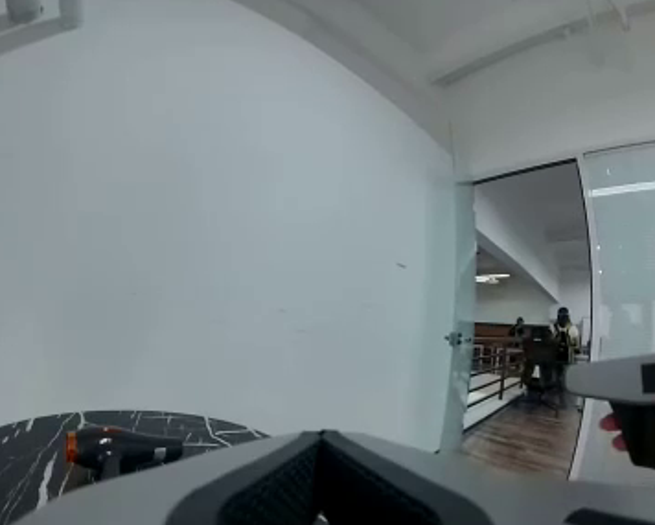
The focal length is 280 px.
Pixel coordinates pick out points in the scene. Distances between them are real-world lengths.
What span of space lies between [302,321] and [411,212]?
3.215 ft

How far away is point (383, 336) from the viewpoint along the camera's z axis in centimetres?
137.5

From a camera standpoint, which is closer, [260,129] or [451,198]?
[260,129]

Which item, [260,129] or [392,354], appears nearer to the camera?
[260,129]

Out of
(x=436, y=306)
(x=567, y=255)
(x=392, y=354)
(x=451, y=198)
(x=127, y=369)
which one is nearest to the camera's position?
(x=127, y=369)

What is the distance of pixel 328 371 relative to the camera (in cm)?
112.6

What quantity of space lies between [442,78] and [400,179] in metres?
1.47

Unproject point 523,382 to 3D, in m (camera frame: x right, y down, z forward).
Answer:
(2.565, 1.471, 2.980)

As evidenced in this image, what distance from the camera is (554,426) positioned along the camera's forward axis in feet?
7.20

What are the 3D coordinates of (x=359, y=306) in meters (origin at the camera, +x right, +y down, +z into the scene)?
(0.152, 0.206, 1.285)

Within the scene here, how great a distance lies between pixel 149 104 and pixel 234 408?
1.07m

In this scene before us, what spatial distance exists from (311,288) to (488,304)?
4086 millimetres

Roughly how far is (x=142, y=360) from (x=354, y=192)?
3.679 feet

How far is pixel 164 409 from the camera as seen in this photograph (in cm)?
69.5

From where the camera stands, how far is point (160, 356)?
72.5 cm

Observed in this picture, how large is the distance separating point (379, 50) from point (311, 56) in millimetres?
783

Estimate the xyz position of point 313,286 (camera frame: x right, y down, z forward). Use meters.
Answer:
(-0.056, 0.097, 1.129)

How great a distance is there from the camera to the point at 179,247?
80.9 cm

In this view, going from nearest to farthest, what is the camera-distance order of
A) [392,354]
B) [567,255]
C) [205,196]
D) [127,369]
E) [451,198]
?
[127,369], [205,196], [392,354], [451,198], [567,255]

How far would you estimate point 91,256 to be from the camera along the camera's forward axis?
25.11 inches

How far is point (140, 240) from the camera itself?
0.73 metres

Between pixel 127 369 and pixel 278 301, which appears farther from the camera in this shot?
pixel 278 301

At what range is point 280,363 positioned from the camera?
98.5cm
